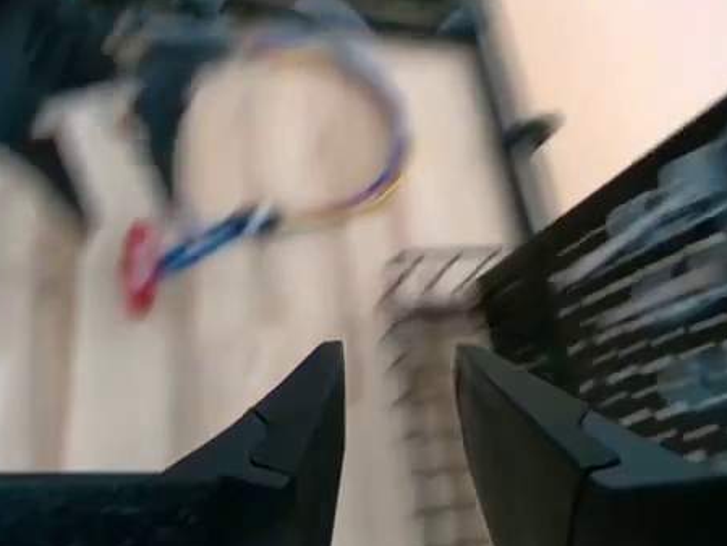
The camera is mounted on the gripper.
- how far away is pixel (535, 412) from the camera in this shot
Answer in a sentence.
- It's 7.3 centimeters away.
- Could you estimate how far pixel (646, 352) is from the camera? Tell me briefly.
- Looks like 29.9 centimeters.
- Depth to pixel (135, 391), please. Tell me briefly.
- Estimated at 38.1 centimeters.
- Checking: how far is pixel (570, 354) from my camera right now? Answer in a sentence.
- It's 35.7 centimeters away.
- Pixel (144, 300) vs pixel (611, 456), which is nearer the lens? Answer in a sentence.
- The nearer one is pixel (611, 456).
